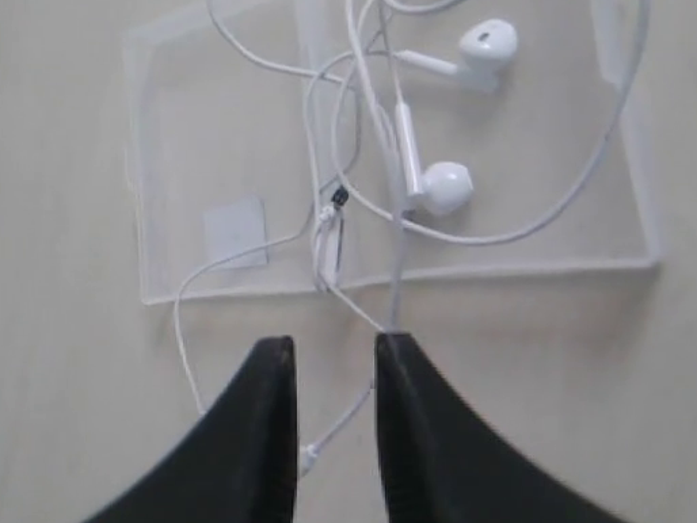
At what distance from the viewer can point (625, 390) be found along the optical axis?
0.594ft

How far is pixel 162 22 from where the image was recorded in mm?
280

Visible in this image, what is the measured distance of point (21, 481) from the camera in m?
0.338

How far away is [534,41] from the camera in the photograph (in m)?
0.192

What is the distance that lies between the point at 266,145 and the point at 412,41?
6.8 cm

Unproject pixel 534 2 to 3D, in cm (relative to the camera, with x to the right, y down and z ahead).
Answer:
(5.4, -7.5, 19.1)

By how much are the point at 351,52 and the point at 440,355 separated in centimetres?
10.6

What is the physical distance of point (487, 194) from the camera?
0.200m

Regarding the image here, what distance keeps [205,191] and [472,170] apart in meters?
0.114

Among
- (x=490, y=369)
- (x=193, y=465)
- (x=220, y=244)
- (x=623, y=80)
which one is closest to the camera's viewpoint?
(x=193, y=465)

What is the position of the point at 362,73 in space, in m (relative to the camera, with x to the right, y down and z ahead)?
(0.005, -0.064, 0.224)

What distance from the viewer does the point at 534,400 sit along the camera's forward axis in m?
0.194

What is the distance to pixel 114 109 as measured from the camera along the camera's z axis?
0.981ft

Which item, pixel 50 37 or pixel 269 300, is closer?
pixel 269 300

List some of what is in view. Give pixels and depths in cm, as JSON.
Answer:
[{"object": "buds", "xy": [488, 48], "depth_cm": 19.8}, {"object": "label", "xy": [235, 233], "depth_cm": 25.7}, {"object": "white earphones", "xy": [408, 142], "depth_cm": 21.3}]

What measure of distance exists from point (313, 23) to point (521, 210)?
102 millimetres

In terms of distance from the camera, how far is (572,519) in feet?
0.226

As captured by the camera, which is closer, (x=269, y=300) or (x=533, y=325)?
(x=533, y=325)
